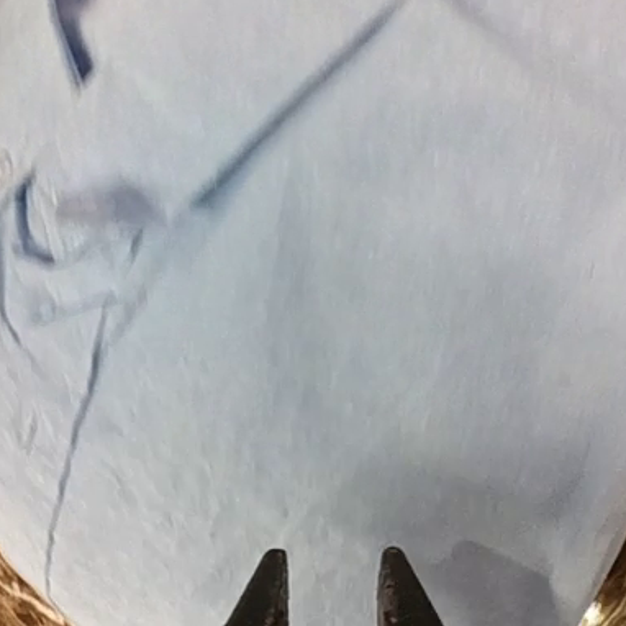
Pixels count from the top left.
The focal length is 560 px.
Query: I'd like to know the vertical offset, gripper frame, from my fingers' line to the cloth at (333,276).
Result: Up: 1.4 inches.
Query: gripper pushed 0.8 inches where it points... still short of the cloth at (333,276)? Return a boolean.
Result: True
